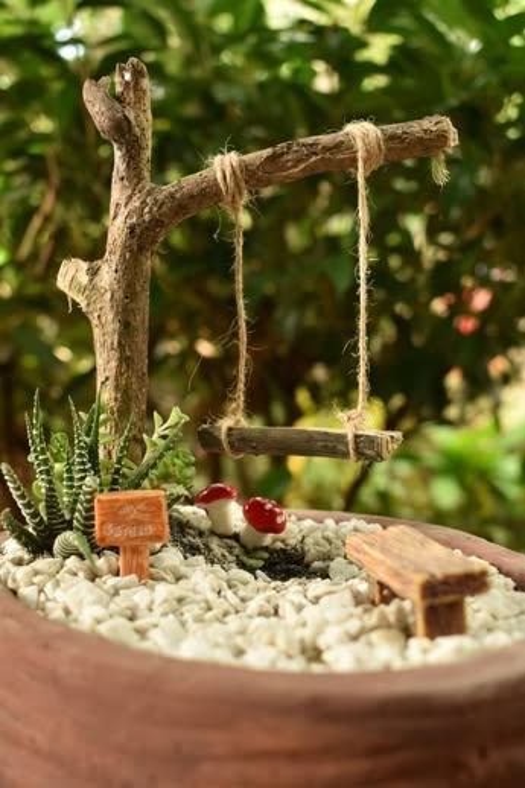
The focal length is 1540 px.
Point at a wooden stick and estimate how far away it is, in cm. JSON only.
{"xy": [171, 207], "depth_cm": 65.5}
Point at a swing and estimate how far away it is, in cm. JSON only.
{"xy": [350, 420], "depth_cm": 63.6}
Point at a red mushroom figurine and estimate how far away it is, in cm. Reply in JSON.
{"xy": [219, 507], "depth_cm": 68.8}
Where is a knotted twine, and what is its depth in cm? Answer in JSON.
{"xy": [365, 166], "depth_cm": 63.2}
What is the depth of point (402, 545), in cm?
58.3
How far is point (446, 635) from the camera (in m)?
0.551
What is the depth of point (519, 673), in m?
0.518
